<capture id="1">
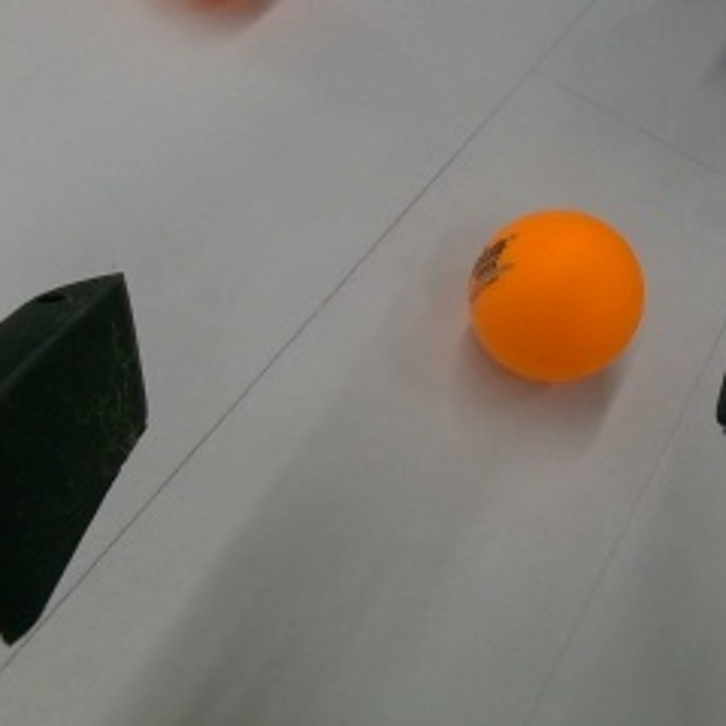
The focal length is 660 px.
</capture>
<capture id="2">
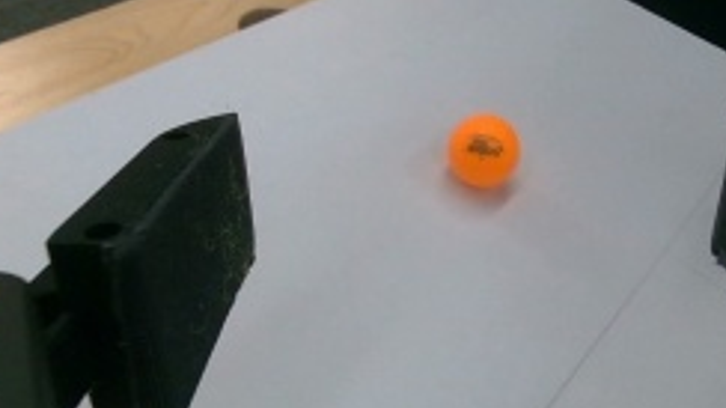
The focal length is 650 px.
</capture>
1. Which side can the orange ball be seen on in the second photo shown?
right
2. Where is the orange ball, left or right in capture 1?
right
